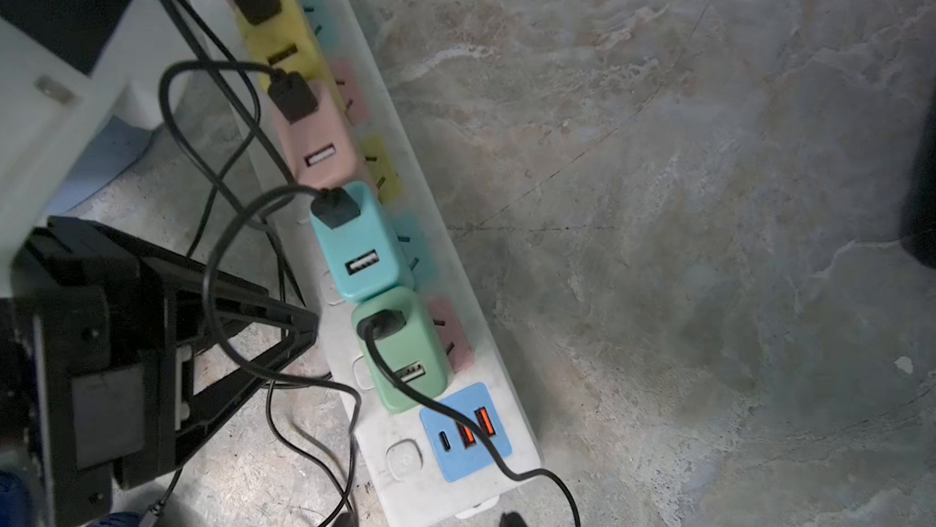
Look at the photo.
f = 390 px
If the picture were flipped upside down, would the blue charger at (362, 252) be below the green charger at (408, 342)? yes
Reading the photo row by row from the bottom, which of the green charger at (408, 342) or the blue charger at (362, 252) would you reach first? the green charger
